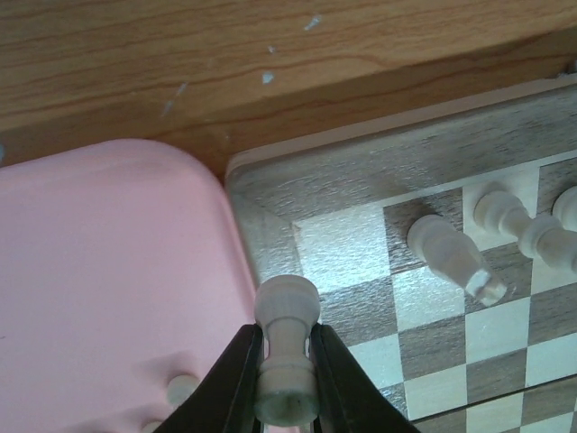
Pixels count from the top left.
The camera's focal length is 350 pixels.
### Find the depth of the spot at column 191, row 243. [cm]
14.5 cm

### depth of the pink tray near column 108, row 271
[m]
0.145 m

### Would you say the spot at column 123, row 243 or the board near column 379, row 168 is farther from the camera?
the spot at column 123, row 243

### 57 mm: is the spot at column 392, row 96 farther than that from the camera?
yep

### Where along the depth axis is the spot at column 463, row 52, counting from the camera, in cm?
13.4 cm

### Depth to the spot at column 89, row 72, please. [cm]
11.9 cm

